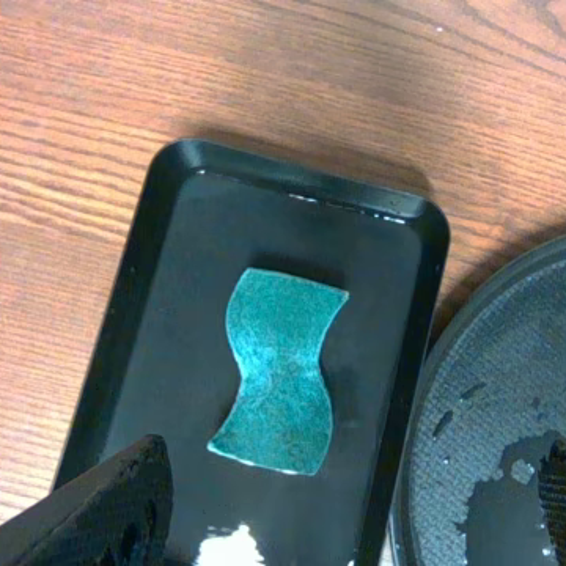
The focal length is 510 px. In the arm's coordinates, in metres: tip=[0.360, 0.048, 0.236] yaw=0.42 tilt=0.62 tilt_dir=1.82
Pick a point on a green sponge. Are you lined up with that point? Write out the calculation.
Green sponge: at (275, 433)
Spot straight below the gripper: (313, 392)
Error right in the picture ≈ -0.021 m
Error up in the picture ≈ -0.023 m
Picture right, in the arm's axes = (cos(yaw), sin(yaw)) = (cos(0.42), sin(0.42)) = (0.913, 0.408)
Picture up, in the arm's axes = (-sin(yaw), cos(yaw)) = (-0.408, 0.913)
Move = error right · picture right + error up · picture up = -0.021 · (0.913, 0.408) + (-0.023) · (-0.408, 0.913) = (-0.010, -0.030) m
Goal = tip + move = (0.360, 0.048) + (-0.010, -0.030) = (0.350, 0.018) m
Distance to move = √((-0.010)² + (-0.030)²) = 0.032 m
Lined up (within 0.02 m)? 0.032 ≥ 0.02, so no
